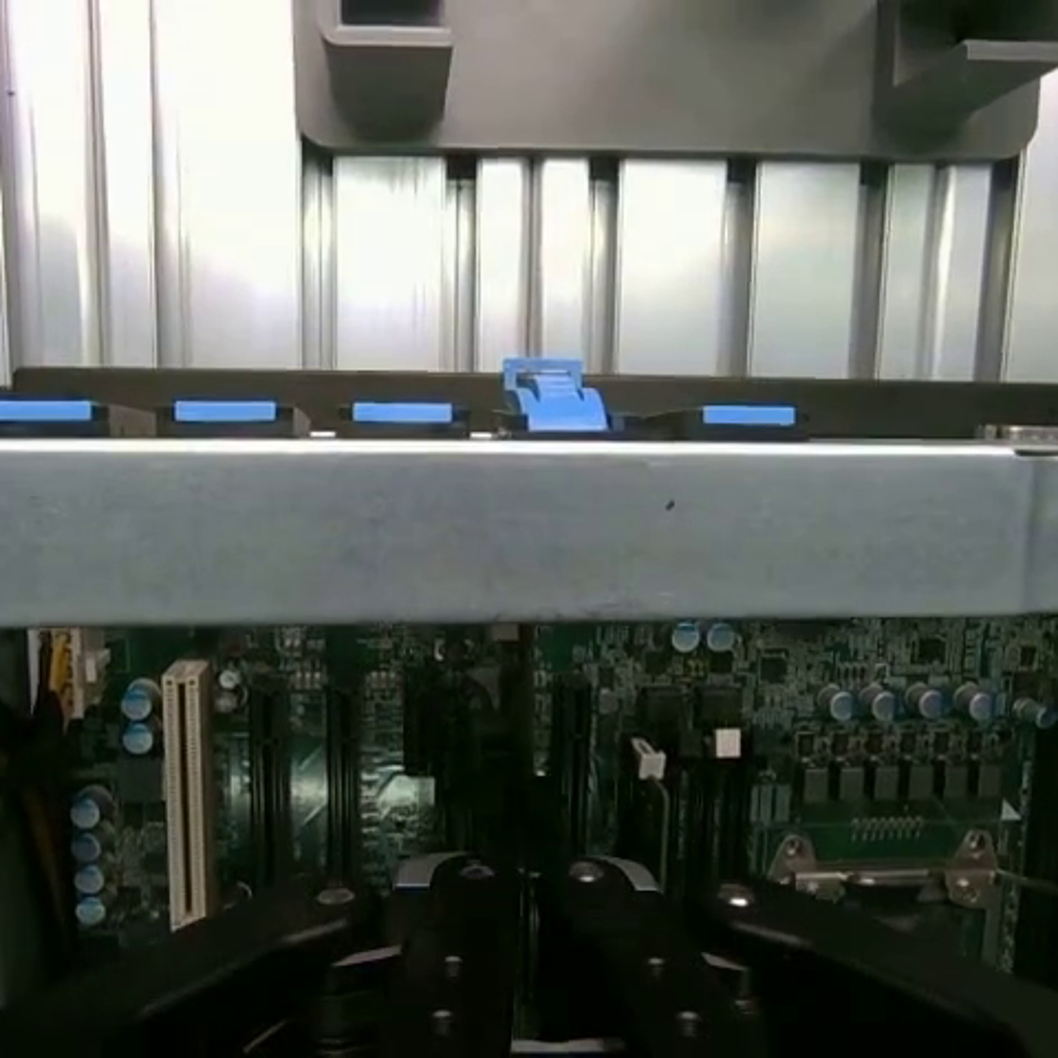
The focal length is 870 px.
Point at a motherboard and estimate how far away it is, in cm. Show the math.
Pixel: (843, 761)
Opposite edges: (69, 792), (1030, 792)
Size in the image = 1030 - 69 = 961 px
Physical size ≈ 27.4 cm
Depth = focal length * physical size / size in the image = 870 * 27.4 / 961 = 24.8 cm
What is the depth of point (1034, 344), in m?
0.258
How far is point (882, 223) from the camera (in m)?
0.252
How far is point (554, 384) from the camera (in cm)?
11.7
